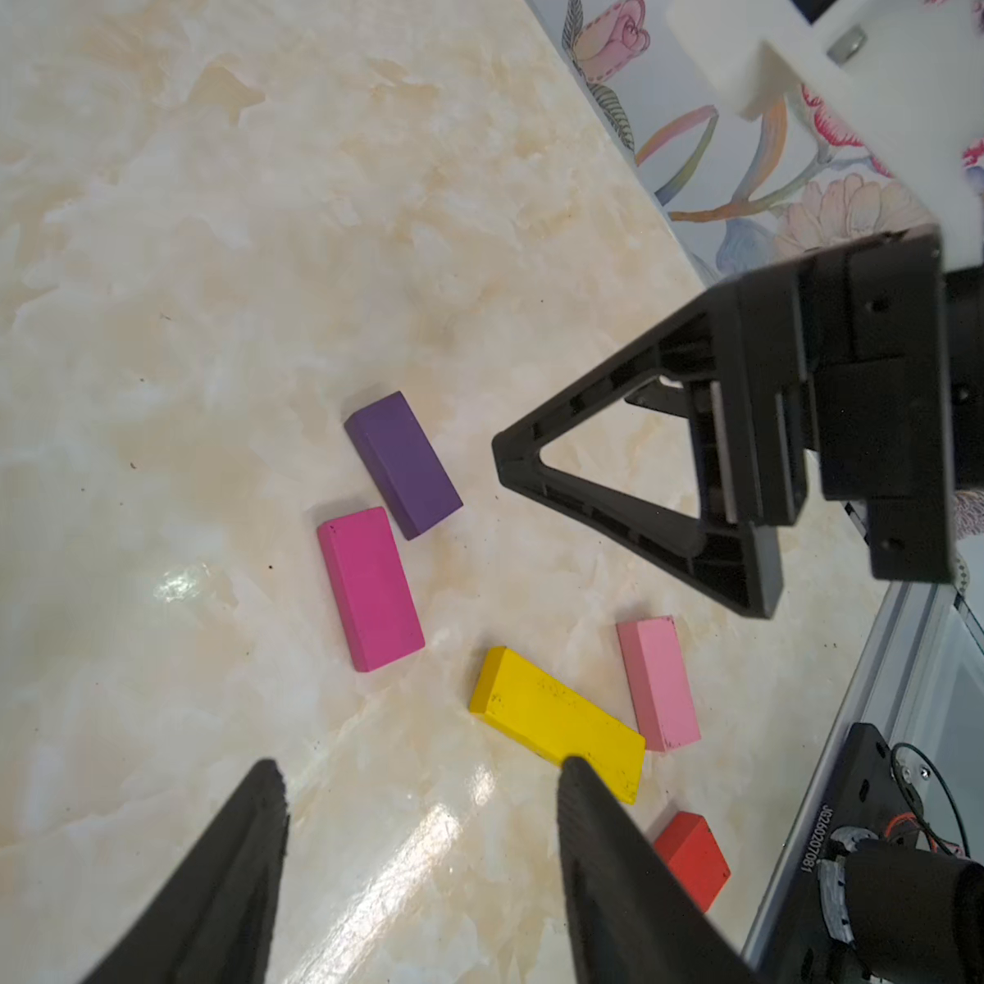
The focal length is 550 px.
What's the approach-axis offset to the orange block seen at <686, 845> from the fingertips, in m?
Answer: About 0.10 m.
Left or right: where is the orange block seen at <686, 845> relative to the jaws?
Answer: Right, that's it.
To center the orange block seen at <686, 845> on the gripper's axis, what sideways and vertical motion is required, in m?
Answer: The gripper should go 0.13 m right and 0.18 m down.
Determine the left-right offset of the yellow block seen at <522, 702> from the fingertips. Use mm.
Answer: Approximately 44 mm right.
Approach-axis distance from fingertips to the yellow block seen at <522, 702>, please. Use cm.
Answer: It's 12 cm.
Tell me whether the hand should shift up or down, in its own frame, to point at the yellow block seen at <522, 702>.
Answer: You'd move down.
